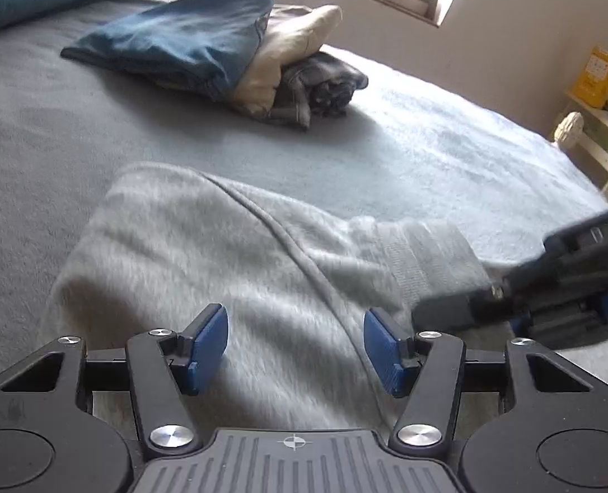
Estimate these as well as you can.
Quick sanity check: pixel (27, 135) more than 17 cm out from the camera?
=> Yes
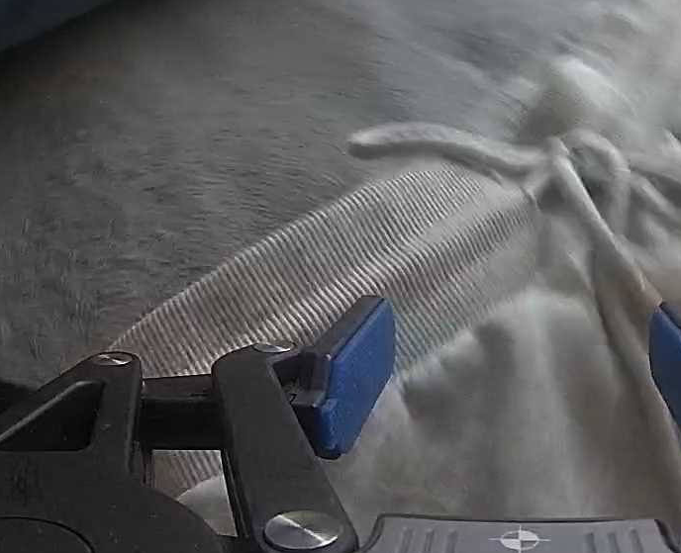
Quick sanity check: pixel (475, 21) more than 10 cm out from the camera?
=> Yes
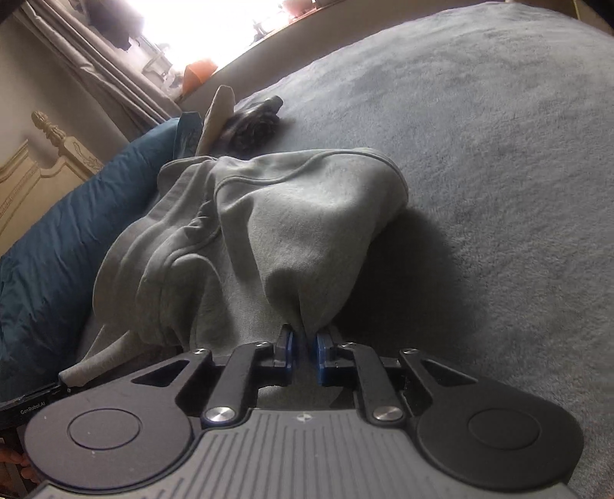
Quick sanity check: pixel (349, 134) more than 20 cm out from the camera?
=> Yes
